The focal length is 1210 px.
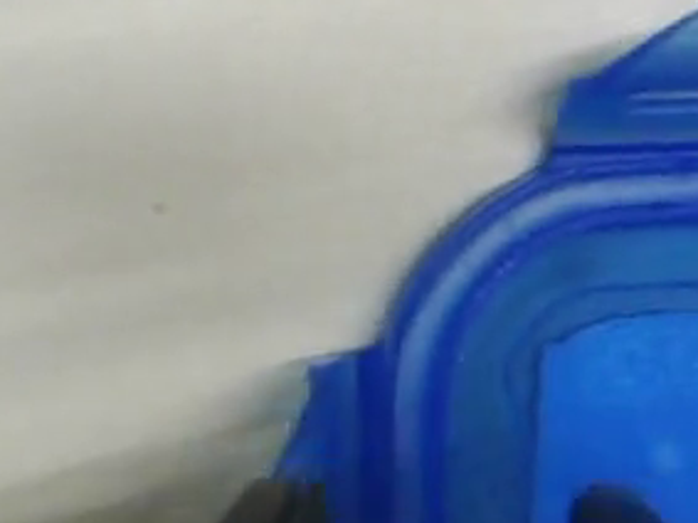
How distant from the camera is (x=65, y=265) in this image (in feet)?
0.523

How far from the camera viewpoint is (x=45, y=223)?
15.9 centimetres

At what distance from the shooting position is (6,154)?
0.158 meters

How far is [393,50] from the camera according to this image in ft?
0.531

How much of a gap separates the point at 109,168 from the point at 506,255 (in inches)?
2.06

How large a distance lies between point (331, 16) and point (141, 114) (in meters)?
0.028

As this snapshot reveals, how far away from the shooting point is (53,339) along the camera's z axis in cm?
16.0

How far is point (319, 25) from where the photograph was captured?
0.161 metres

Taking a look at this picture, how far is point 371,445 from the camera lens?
0.160m

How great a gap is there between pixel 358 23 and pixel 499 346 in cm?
4.7

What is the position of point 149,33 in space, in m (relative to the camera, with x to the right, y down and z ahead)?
(-0.025, -0.029, 0.159)

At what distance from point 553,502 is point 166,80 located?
0.251 ft

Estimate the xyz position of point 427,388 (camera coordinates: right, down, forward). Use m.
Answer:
(0.010, 0.017, 0.159)

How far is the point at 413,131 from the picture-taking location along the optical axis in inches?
6.41

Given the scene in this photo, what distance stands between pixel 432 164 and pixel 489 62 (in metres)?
0.016

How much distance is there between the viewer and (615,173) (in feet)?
0.527

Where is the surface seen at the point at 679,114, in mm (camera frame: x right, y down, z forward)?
(45, -20, 162)

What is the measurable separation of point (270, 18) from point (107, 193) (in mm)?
31
